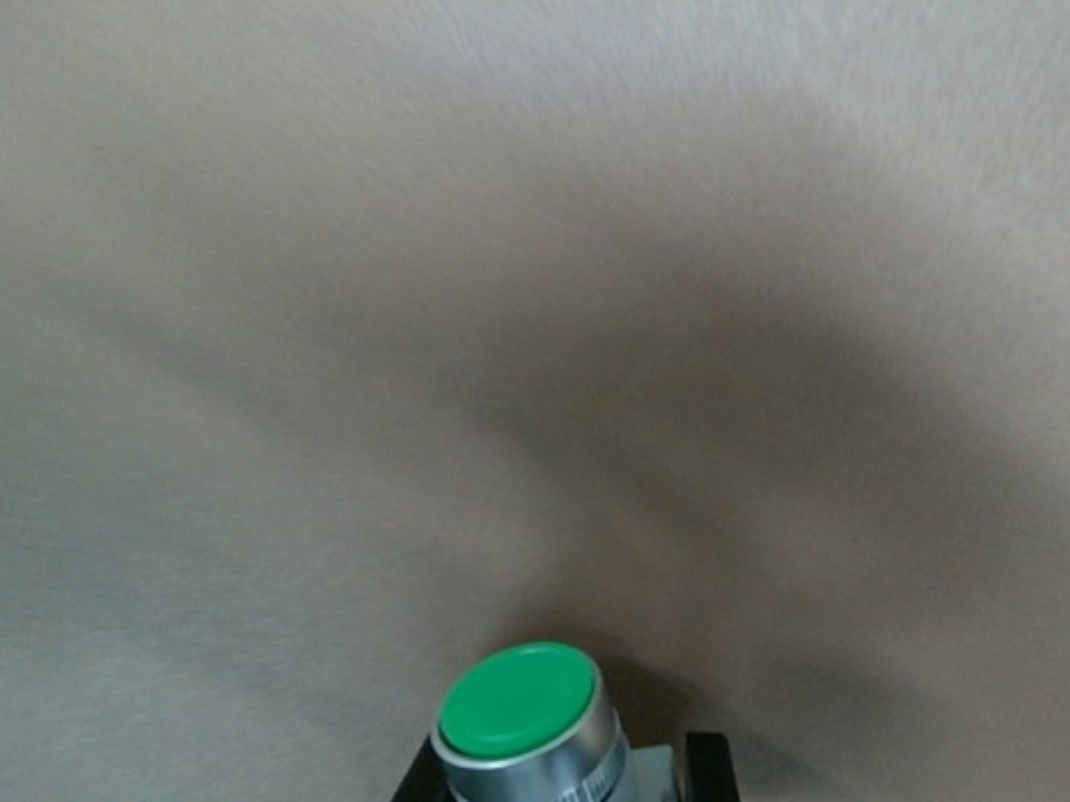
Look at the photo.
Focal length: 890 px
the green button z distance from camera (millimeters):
140
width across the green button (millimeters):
25
